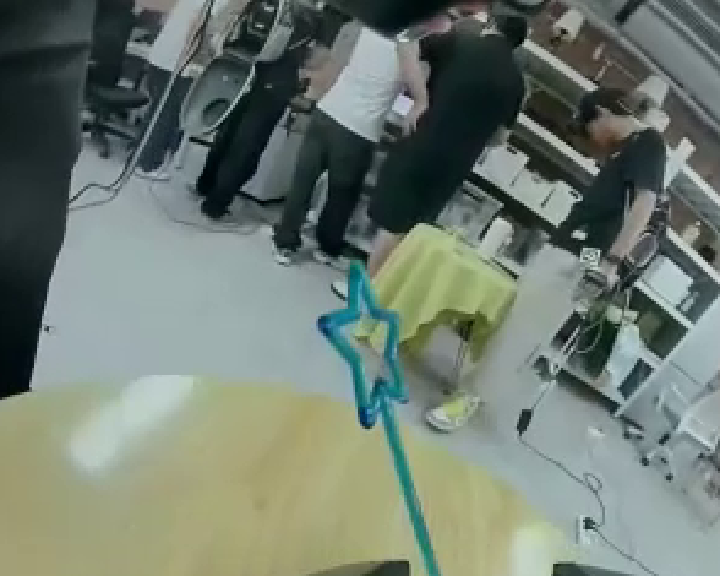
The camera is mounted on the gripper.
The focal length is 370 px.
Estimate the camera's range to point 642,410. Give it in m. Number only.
2.419
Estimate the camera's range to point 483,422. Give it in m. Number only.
1.802
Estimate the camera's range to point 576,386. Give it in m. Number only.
2.767
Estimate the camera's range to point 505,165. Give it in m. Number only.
2.350
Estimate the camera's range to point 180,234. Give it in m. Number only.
2.446
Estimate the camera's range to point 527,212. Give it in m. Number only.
2.563
